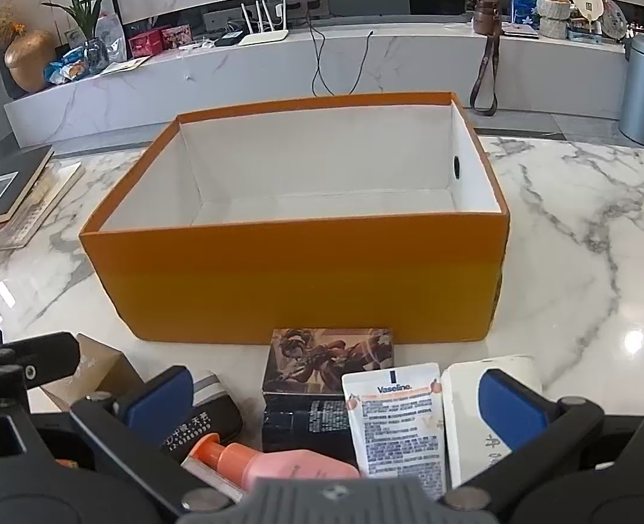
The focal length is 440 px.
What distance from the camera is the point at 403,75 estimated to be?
5.228 feet

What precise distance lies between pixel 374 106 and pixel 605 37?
1.66 metres

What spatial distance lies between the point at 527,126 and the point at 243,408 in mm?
1556

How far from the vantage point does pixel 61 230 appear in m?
0.53

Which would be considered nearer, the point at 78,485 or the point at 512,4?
the point at 78,485

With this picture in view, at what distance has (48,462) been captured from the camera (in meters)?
0.06

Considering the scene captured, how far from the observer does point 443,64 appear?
153.7 centimetres

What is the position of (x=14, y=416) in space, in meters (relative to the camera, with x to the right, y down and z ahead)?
(-0.063, 0.031, 0.071)

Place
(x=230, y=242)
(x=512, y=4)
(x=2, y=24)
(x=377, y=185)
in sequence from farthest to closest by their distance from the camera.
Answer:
(x=2, y=24) → (x=512, y=4) → (x=377, y=185) → (x=230, y=242)

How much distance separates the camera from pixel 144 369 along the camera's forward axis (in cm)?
33.6

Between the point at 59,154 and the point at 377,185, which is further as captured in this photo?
the point at 59,154

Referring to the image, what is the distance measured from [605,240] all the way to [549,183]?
0.366 ft

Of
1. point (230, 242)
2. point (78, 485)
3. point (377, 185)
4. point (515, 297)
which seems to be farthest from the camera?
point (377, 185)

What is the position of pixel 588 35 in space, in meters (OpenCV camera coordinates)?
(1.063, -0.919, 1.390)

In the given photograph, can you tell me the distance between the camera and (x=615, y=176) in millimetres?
466

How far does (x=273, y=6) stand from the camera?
5.514ft

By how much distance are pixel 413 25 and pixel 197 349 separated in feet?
5.59

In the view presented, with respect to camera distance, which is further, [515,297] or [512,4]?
[512,4]

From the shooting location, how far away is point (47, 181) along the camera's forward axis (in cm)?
60.2

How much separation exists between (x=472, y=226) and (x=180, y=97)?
1.86 m

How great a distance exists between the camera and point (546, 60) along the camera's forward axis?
1.43 meters

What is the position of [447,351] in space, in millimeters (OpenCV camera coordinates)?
(93, 66, 317)

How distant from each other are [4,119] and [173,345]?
8.951ft
